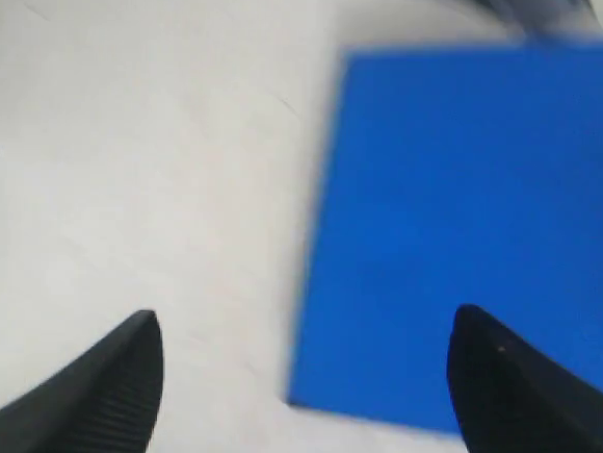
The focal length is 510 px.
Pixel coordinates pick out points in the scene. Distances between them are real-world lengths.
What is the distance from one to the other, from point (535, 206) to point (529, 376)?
16.7 centimetres

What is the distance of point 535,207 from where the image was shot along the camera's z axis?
0.770ft

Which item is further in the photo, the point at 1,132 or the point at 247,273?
the point at 1,132

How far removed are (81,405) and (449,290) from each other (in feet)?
0.612

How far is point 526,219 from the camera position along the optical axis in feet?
0.770

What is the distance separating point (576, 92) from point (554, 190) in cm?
4.8

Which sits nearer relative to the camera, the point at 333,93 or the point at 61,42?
the point at 333,93

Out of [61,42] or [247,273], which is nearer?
[247,273]

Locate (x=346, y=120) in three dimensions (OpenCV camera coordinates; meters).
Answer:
(0.023, -0.055, 0.263)

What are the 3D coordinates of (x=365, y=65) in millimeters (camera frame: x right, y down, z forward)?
(33, -84, 266)

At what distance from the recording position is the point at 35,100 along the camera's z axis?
0.323 metres

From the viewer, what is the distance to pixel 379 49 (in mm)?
272

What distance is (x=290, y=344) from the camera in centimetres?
25.6

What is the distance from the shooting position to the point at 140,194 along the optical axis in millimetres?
291

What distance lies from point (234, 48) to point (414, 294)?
172 millimetres

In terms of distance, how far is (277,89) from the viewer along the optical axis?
284 millimetres

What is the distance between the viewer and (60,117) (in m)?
0.316
